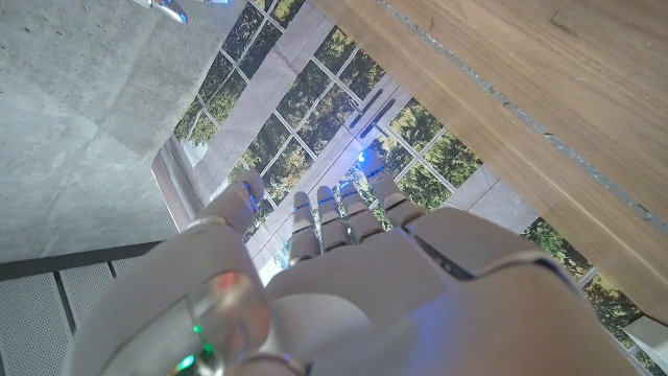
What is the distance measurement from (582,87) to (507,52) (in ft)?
0.241

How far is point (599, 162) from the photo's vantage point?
25.6 cm

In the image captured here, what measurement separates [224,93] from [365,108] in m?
0.555

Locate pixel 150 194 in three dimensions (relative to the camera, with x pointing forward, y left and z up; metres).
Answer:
(1.220, 0.929, -0.006)

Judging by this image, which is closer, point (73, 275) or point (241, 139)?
point (241, 139)

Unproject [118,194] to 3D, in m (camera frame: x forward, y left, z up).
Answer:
(1.094, 0.984, -0.006)

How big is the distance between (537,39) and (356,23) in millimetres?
441

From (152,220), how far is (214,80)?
92.0 centimetres

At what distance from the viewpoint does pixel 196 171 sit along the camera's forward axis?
2.987 ft

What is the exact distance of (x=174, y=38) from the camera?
0.805 meters

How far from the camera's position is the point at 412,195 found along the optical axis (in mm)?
591

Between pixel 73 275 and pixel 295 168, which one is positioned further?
pixel 73 275

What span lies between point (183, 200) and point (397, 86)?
84.5 cm

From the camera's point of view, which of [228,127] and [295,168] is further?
[228,127]

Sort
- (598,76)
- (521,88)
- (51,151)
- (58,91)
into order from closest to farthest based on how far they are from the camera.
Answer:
(598,76)
(521,88)
(58,91)
(51,151)

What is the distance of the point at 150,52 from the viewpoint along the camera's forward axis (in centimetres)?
79.3

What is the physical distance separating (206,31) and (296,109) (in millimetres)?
462

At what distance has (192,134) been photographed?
93.8cm

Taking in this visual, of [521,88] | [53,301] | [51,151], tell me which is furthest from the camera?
[53,301]

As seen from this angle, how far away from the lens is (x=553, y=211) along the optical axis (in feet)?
1.416

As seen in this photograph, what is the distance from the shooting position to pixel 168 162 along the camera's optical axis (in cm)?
97.9

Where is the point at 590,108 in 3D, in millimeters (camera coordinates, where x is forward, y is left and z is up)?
(217, -242, 73)

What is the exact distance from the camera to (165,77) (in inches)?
34.37
